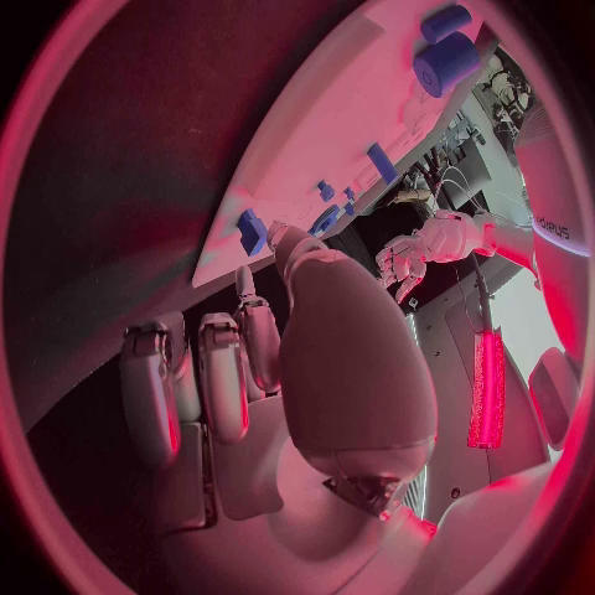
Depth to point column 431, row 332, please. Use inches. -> 73.9 in
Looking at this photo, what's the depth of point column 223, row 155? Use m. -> 0.075 m
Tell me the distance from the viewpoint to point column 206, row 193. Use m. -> 0.089 m
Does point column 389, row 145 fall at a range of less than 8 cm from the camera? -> no
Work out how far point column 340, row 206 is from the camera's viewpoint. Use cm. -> 32.6 cm
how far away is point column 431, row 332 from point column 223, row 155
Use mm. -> 2751 mm
